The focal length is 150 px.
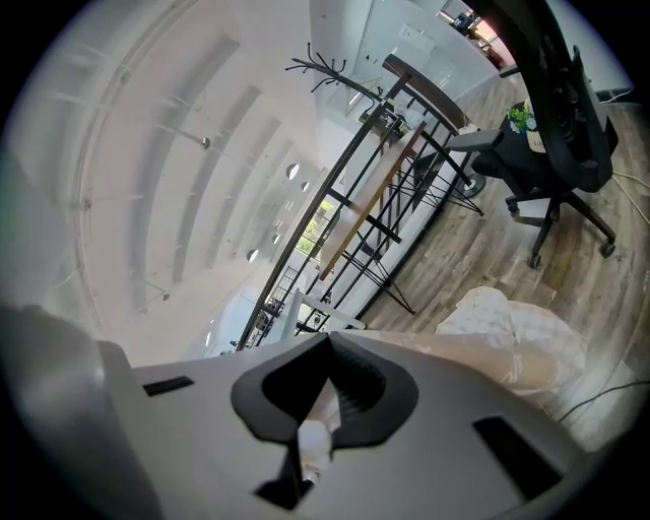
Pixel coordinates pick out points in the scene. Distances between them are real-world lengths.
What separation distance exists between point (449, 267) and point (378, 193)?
29.69 inches

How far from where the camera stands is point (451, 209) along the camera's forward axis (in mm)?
1097

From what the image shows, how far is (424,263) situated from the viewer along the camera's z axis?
1.153 meters

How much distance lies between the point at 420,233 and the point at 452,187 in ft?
1.692

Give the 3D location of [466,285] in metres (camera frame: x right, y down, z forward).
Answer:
(0.832, 0.162, 0.724)

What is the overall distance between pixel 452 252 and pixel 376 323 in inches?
34.00

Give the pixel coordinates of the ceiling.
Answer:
(174,123)

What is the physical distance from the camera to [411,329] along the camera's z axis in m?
0.943

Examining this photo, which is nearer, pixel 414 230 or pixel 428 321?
pixel 428 321

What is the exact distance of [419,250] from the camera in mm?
1269

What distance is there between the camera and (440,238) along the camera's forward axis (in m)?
1.098

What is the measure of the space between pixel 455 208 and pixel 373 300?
3.765ft

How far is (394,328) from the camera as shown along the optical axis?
1082 mm

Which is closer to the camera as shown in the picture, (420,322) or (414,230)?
(420,322)

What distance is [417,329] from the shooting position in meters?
0.897

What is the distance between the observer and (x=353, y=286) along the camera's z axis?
5.614ft

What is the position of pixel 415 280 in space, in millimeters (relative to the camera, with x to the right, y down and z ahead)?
(722, 179, 1143)
